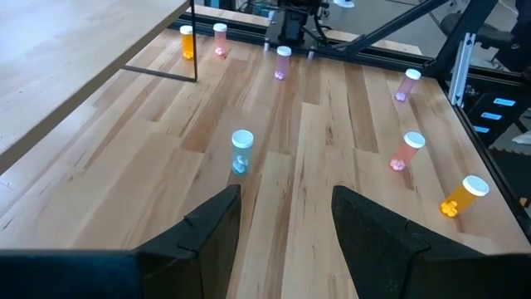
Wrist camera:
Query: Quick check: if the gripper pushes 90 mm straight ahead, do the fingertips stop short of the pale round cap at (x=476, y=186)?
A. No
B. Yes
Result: B
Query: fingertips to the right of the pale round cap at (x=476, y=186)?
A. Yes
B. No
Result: B
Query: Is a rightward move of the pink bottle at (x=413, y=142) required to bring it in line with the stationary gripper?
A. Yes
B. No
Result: B
